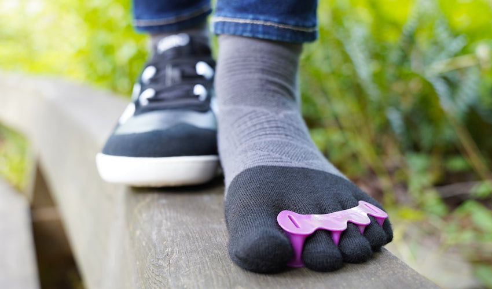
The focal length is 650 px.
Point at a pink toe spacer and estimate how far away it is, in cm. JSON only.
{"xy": [325, 222], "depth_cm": 41.7}
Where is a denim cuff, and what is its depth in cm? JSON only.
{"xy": [263, 29], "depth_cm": 52.6}
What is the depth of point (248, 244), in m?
0.397
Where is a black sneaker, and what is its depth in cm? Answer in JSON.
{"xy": [166, 121], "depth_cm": 55.9}
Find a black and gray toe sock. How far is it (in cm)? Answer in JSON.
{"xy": [278, 163], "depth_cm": 47.0}
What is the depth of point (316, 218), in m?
0.419
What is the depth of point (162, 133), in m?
0.544
